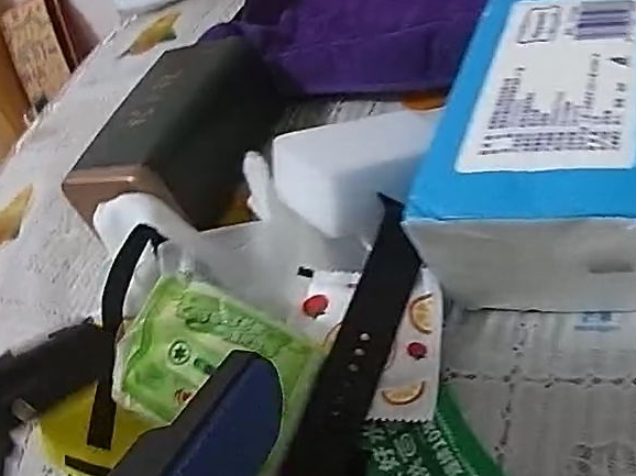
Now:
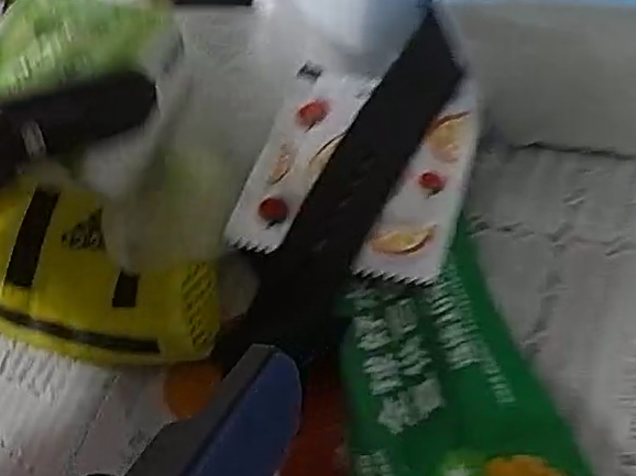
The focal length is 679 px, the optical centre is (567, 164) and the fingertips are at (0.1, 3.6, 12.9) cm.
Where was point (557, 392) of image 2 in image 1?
out of view
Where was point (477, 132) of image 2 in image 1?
[441, 306]
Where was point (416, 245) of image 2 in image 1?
[413, 397]
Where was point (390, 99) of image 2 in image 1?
[372, 291]
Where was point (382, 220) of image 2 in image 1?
[384, 381]
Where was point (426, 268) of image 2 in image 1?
[422, 412]
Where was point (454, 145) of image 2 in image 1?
[428, 320]
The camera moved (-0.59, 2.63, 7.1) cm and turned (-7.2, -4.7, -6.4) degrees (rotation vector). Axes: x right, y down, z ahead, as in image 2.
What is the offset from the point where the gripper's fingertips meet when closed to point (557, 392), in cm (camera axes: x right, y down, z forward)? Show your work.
Same point in image 1: out of view, so can't triangulate
Depth ≈ 14.8 cm
Right of the camera ≈ -0.2 cm
Down from the camera ≈ 5.2 cm
Offset = (right, down, depth) - fingertips = (-0.2, 5.2, 14.8) - (0.1, 3.6, 12.9) = (-0.3, 1.6, 1.9) cm
Between the fingers? no
